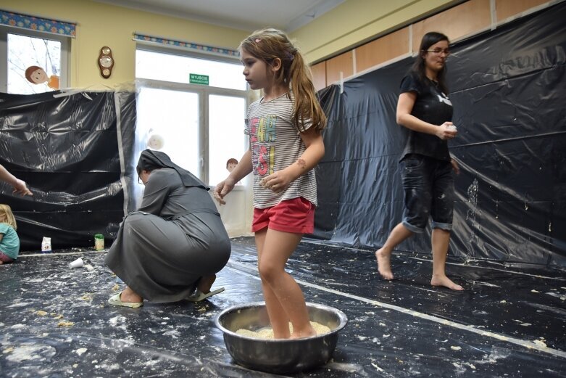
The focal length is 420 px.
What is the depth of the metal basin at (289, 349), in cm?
115.2
